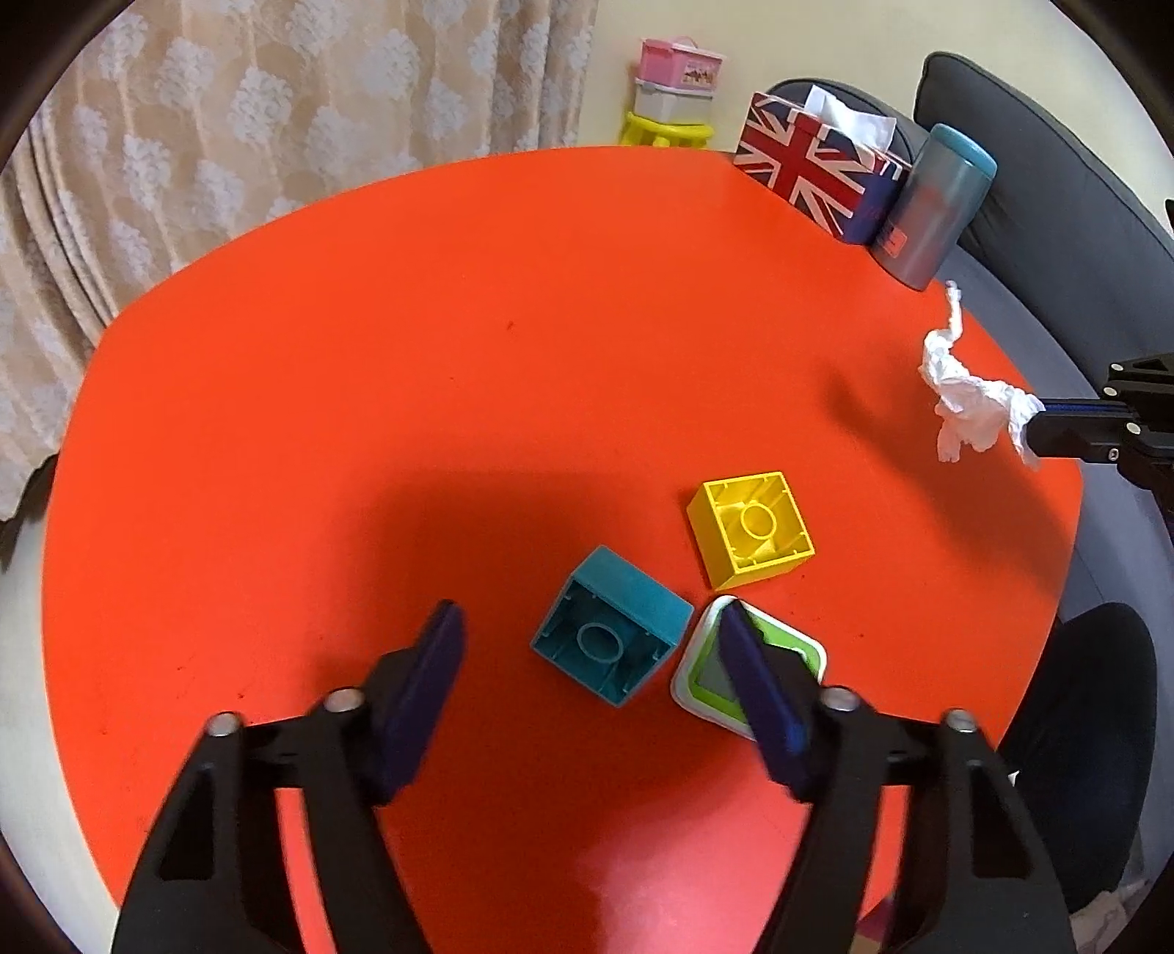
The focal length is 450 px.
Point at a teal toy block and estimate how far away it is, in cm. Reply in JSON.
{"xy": [613, 624], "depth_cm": 11.1}
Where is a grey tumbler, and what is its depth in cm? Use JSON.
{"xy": [923, 210], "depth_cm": 23.9}
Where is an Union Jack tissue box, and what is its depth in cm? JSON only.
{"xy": [837, 180], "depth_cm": 27.6}
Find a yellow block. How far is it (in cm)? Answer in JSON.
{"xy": [752, 534], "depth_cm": 13.5}
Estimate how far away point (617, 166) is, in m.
0.319
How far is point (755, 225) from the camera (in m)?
0.292
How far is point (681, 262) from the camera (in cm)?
24.3
